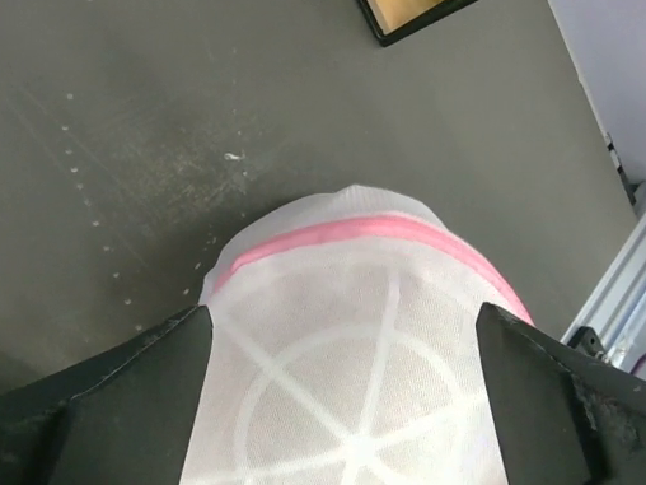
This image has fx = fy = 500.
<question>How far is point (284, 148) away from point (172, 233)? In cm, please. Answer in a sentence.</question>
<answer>Measured in 3D, the distance from point (284, 148) to point (172, 233) is 8.5 centimetres.</answer>
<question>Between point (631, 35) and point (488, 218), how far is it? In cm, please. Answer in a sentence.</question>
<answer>The estimated distance from point (631, 35) to point (488, 218) is 25.1 centimetres.</answer>
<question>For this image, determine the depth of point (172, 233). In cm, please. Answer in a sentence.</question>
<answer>Measured from the camera, point (172, 233) is 27.4 centimetres away.</answer>
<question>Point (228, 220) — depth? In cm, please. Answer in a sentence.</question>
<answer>From the lens, point (228, 220) is about 29.0 centimetres away.</answer>
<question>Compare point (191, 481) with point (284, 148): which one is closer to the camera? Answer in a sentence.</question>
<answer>Weighing point (191, 481) against point (284, 148) for camera distance, the nearer is point (191, 481).</answer>
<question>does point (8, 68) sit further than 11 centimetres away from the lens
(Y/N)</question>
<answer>Y.</answer>
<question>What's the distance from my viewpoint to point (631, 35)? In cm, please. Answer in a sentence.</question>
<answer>In this image, the depth of point (631, 35) is roughly 46.8 centimetres.</answer>
